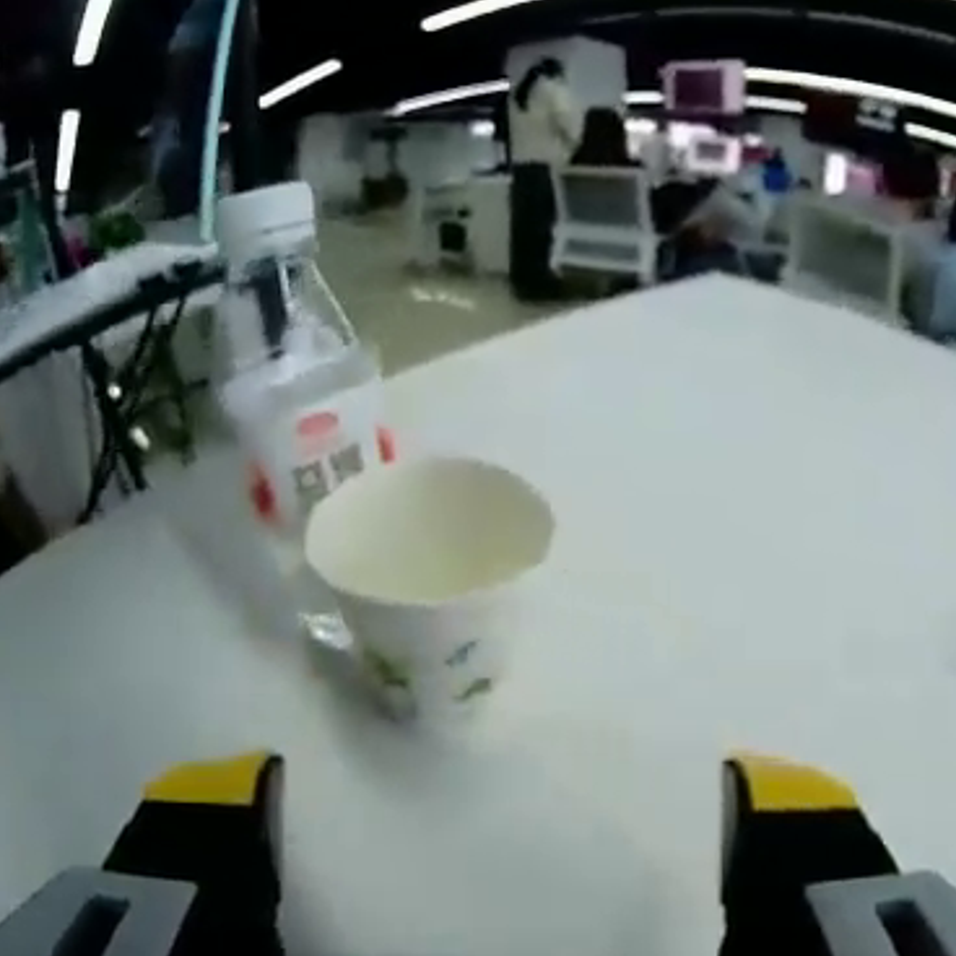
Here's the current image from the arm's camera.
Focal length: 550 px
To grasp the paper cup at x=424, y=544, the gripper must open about 6.5 centimetres.
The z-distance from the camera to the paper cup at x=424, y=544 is 16.9 centimetres.
